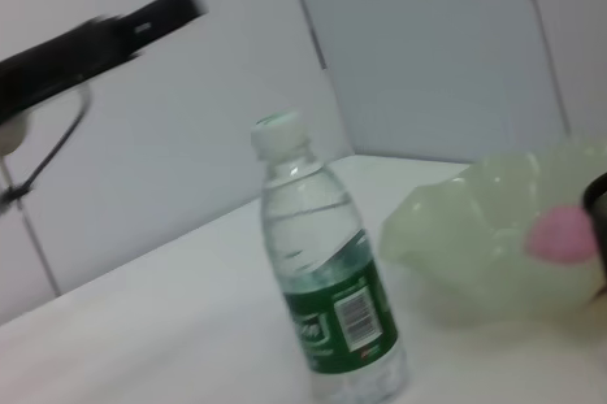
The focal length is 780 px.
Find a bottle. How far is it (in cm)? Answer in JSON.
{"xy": [317, 248], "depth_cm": 44.4}
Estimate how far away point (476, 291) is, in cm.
53.8
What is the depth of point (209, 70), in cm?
96.2
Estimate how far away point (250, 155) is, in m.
0.99
